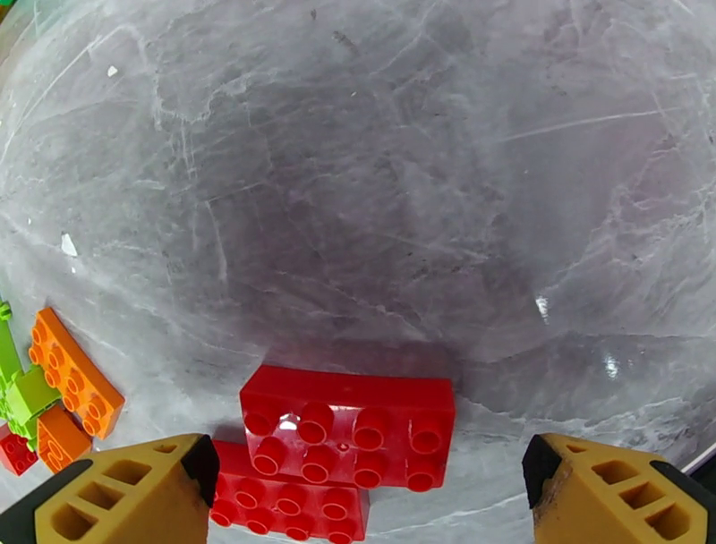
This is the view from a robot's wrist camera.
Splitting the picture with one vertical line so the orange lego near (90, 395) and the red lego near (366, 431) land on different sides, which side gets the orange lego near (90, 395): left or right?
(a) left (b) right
(a)
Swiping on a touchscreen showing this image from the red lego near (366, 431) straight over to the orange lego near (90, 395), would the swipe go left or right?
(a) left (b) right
(a)
